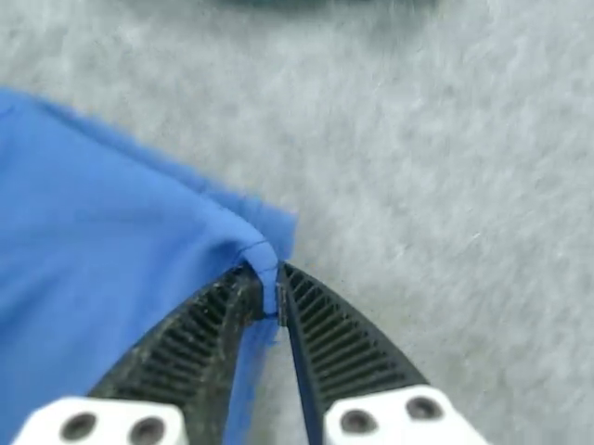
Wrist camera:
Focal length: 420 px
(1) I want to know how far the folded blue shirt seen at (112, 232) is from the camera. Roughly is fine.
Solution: roughly 17 cm
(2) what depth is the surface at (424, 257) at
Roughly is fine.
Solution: roughly 20 cm
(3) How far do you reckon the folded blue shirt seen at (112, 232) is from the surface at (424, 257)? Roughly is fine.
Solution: roughly 14 cm
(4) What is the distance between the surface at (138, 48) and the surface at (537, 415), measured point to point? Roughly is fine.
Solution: roughly 26 cm
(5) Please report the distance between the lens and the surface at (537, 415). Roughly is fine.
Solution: roughly 21 cm
